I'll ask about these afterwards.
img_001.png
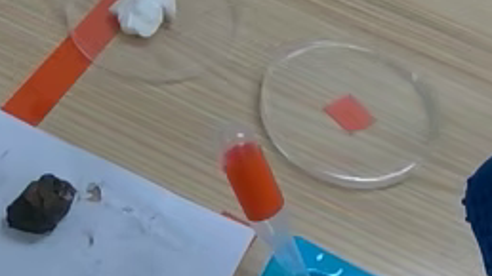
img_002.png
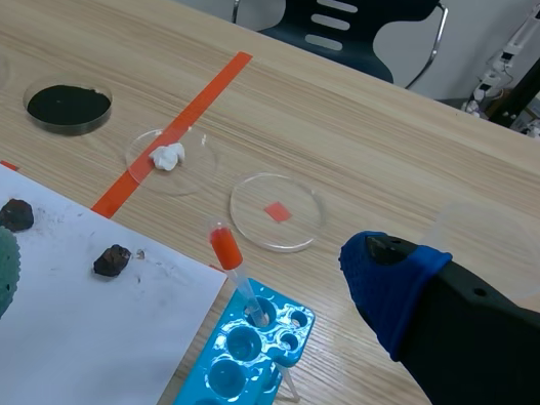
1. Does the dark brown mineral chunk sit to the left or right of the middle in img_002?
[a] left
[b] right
[a]
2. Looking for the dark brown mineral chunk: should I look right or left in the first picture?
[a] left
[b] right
[a]
